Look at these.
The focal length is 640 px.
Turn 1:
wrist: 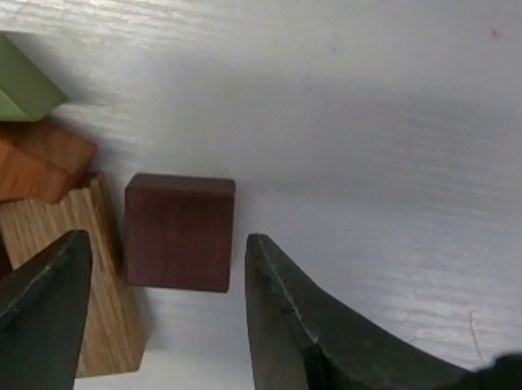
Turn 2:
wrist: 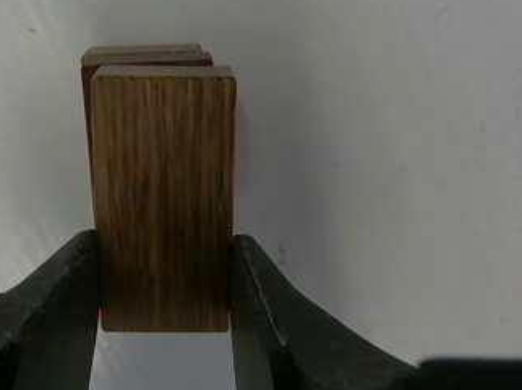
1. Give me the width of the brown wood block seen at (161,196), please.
Close to 3.0 centimetres.
